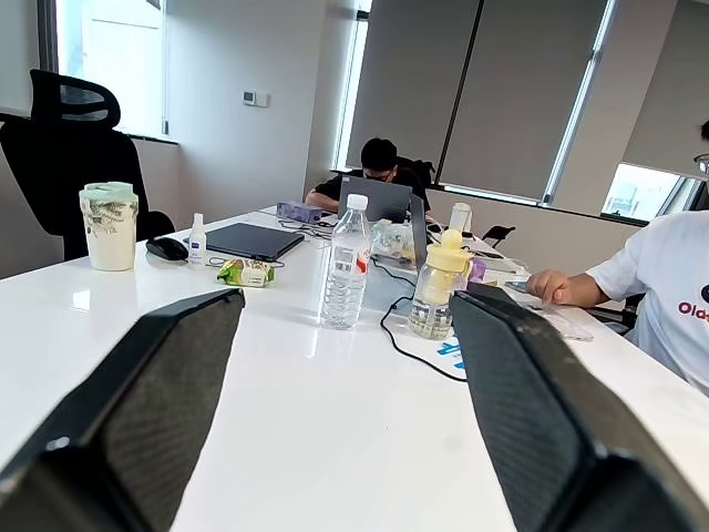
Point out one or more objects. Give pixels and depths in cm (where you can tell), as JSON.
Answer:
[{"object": "water bottle", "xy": [345, 266]}, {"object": "yellow-capped bottle", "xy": [433, 290], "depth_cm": 60.4}]

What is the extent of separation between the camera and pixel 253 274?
0.70m

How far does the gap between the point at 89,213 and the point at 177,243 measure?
0.674ft

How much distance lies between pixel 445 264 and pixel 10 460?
58.7cm

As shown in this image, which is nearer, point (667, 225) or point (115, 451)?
point (115, 451)

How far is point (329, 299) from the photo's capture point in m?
0.58

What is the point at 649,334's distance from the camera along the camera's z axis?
2.818 feet

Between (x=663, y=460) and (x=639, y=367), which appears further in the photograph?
(x=639, y=367)

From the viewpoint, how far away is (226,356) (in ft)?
0.30

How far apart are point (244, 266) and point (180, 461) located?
674 mm

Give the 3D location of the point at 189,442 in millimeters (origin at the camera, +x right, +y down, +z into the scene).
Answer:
(-36, 34, 72)

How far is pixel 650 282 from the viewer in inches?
33.74

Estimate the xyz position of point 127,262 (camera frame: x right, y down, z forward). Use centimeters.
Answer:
(-45.9, -4.3, 67.5)

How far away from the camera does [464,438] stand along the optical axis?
15.90 inches

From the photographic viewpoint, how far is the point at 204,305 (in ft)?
0.26

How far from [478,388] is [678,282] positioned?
103.0 centimetres

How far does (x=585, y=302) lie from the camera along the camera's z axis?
97.3 centimetres

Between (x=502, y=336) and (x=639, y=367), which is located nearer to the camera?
(x=502, y=336)
